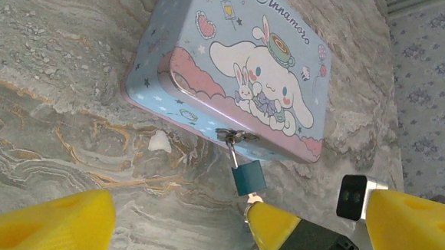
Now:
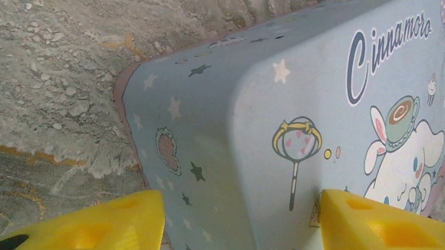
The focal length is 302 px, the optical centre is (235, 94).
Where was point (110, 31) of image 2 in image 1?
[71, 31]
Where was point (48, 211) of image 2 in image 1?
[27, 125]
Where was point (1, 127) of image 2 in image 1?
[6, 72]
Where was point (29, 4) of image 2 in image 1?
[27, 14]
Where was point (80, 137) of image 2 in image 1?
[50, 86]
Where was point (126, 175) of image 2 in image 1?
[77, 115]
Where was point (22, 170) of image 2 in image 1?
[14, 97]
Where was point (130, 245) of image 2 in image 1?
on the gripper
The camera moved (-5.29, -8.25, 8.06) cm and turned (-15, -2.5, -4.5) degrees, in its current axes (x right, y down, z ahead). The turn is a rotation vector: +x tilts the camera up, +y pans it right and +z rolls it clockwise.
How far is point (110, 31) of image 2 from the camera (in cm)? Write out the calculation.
Match in image 1: (71, 31)
Lens distortion: small
With the camera's turn undone = (71, 31) rotated by (15, 2.5, 4.5) degrees = (81, -70)
Parallax in y = -70 - 31 = -101 px
Pixels from centre = -70 - 94 = -164 px
Depth = (focal length * move down - pixels from centre * move ahead) / parallax = (302 * (-8.25) - (-164) * 8.06) / (-101) = (-2491.5 - (-1321.84)) / (-101) = -1169.66 / (-101) = 11.6 cm
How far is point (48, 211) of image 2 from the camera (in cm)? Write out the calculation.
Match in image 1: (27, 125)
Lens distortion: small
With the camera's turn undone = (27, 125) rotated by (15, 2.5, 4.5) degrees = (44, 30)
Parallax in y = 30 - 211 = -181 px
Pixels from centre = 30 - 94 = -64 px
Depth = (focal length * move down - pixels from centre * move ahead) / parallax = (302 * (-8.25) - (-64) * 8.06) / (-181) = (-2491.5 - (-515.84)) / (-181) = -1975.66 / (-181) = 10.9 cm
